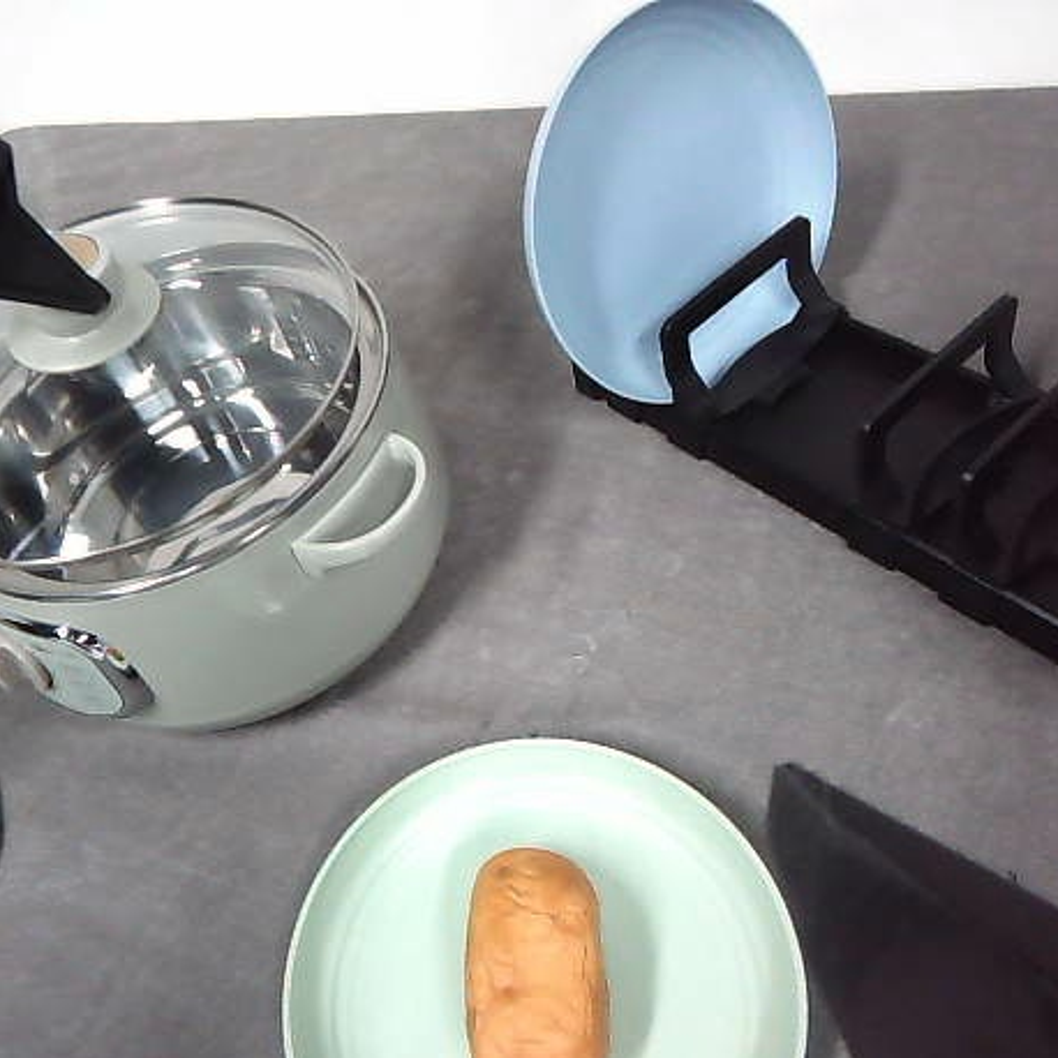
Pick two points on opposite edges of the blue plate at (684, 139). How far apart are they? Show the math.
Actual span ~ 19.0 cm
Edges: (542, 308), (808, 59)
Apparent span = sqrt((808 - 542)**2 + (308 - 59)**2) = 364 px
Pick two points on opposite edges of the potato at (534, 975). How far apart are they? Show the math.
Actual span ~ 4.9 cm
Edges: (467, 975), (604, 975)
Apparent span = 604 - 467 = 137 px
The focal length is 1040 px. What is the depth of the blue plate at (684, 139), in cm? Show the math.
Depth = focal length * actual span / apparent span = 1040 * 19.0 / 364 = 54.3 cm
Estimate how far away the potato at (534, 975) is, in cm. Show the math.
Depth = focal length * actual span / apparent span = 1040 * 4.9 / 137 = 37.2 cm
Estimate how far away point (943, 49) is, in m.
0.68
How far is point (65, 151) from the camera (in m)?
1.00
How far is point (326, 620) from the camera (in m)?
0.48
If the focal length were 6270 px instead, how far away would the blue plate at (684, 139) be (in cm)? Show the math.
Depth = focal length * actual span / apparent span = 6270 * 19.0 / 364 = 327.3 cm
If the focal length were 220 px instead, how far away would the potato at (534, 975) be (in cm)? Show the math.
Depth = focal length * actual span / apparent span = 220 * 4.9 / 137 = 7.9 cm
